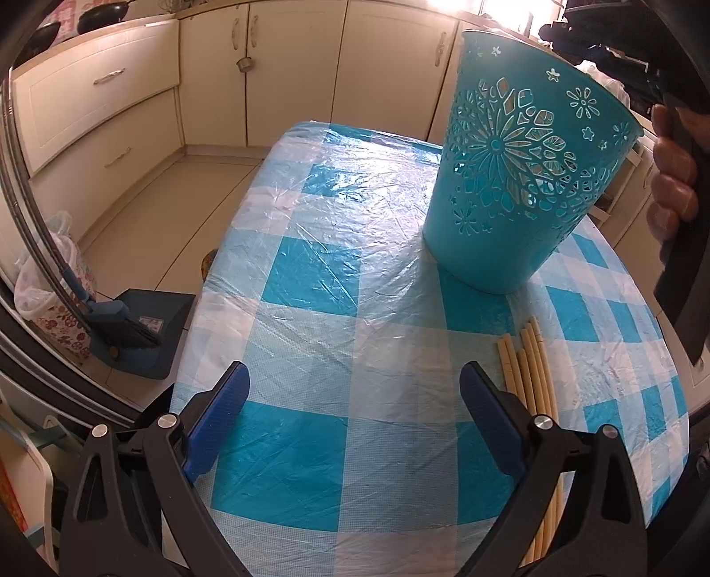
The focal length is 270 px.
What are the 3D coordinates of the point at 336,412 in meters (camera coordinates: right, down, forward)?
(-0.008, 0.058, 0.118)

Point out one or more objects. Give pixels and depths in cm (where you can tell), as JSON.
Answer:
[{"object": "bin bag", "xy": [33, 282]}, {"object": "checked table", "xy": [337, 275], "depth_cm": 17.2}, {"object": "teal cut-out basket", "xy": [524, 178], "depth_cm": 11.1}]

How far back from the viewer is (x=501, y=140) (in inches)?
4.25

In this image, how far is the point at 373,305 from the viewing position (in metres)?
0.16

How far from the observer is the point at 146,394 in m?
0.45

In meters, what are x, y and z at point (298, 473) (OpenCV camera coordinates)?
(-0.024, 0.080, 0.097)

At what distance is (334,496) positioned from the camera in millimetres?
92

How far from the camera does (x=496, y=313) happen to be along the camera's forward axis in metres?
0.17

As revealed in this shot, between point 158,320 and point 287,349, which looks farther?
point 158,320

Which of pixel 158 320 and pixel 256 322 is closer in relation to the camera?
pixel 256 322

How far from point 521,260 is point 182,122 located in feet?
4.68

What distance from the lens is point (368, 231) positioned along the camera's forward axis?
0.20 m

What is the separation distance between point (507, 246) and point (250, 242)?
168 millimetres

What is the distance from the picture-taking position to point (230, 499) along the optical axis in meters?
0.08

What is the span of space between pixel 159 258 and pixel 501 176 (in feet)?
2.93

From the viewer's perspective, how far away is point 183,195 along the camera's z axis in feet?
2.92

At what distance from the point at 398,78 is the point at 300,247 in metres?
0.91

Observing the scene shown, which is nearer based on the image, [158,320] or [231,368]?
[231,368]
